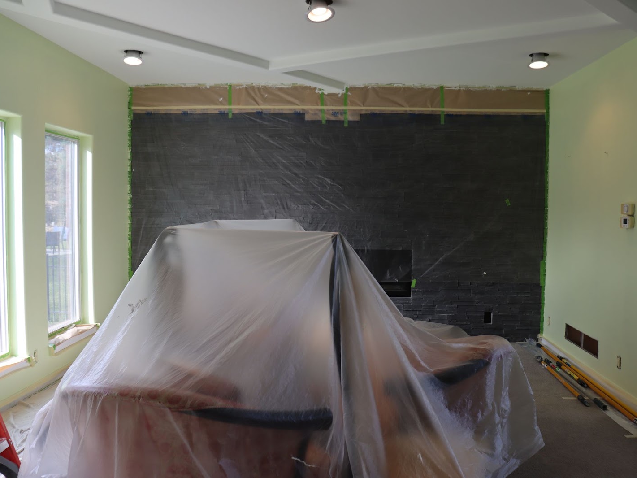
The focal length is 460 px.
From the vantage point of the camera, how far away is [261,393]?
1.60m

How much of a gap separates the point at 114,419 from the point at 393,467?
1.00m

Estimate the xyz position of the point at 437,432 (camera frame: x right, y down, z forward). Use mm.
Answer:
(442, 714, 1687)

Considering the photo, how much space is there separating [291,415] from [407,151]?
323cm

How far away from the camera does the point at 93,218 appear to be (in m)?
3.92

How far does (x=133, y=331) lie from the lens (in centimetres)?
172

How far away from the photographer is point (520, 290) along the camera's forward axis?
435 cm

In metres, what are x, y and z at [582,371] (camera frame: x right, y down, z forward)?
(2.06, 1.03, 3.51)

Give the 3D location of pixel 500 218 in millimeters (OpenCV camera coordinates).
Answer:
(1729, -194, 4320)

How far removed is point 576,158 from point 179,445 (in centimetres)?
367

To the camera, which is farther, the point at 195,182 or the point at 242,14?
the point at 195,182

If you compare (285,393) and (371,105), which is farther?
(371,105)

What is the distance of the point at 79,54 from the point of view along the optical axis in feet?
11.8

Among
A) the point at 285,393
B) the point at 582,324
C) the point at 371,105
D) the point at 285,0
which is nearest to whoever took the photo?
the point at 285,393

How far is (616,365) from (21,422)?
384 centimetres

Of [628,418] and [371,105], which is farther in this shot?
[371,105]

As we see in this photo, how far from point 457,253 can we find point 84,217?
3326 millimetres

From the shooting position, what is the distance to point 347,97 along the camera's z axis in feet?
14.3

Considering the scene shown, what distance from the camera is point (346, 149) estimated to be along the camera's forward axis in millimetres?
4361

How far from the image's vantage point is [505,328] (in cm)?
435

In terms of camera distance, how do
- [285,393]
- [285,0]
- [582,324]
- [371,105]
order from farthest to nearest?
1. [371,105]
2. [582,324]
3. [285,0]
4. [285,393]

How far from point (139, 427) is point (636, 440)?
267 centimetres

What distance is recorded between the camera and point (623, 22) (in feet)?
8.40
